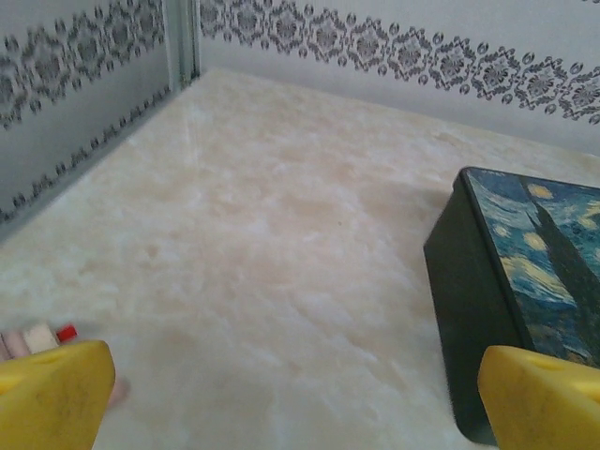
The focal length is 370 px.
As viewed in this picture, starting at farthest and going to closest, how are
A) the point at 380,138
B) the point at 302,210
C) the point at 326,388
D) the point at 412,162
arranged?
the point at 380,138, the point at 412,162, the point at 302,210, the point at 326,388

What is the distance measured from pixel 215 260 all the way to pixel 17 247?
154mm

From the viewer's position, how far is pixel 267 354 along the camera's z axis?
249mm

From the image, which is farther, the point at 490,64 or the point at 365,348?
the point at 490,64

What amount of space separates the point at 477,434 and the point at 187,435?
6.70 inches

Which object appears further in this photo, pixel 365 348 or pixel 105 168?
pixel 105 168

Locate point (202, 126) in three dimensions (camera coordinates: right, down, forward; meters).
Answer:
(-0.110, -0.124, 0.446)

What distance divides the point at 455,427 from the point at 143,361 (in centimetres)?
20.1

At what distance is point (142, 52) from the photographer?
50.0 cm

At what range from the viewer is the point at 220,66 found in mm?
587

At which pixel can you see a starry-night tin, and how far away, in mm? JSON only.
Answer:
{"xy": [524, 281], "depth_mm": 207}

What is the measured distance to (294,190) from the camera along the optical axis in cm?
37.7

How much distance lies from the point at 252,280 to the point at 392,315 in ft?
0.365

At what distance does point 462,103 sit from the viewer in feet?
1.746

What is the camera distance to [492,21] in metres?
0.462

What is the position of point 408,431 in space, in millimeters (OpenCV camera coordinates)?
(70, 124, 223)

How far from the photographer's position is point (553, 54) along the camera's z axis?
468 millimetres

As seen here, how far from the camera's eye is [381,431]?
0.727 ft
